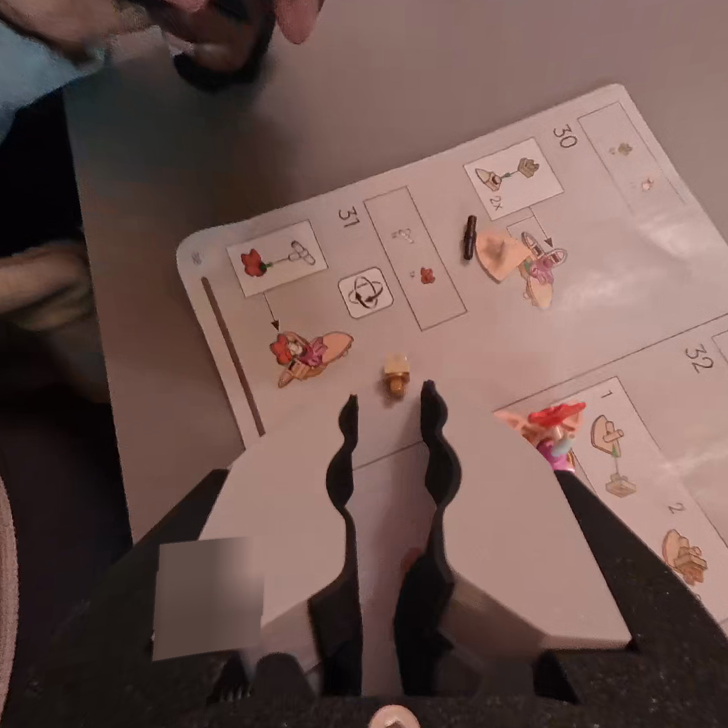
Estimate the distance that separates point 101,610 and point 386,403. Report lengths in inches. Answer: Approx. 3.8 inches.
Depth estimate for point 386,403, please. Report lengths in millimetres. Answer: Approx. 146 millimetres.
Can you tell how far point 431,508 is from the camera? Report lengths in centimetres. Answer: Approx. 13.1 centimetres.
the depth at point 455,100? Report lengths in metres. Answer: Approx. 0.188 metres.
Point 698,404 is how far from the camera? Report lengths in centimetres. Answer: Approx. 13.1 centimetres.
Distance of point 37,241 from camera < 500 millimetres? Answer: Yes.
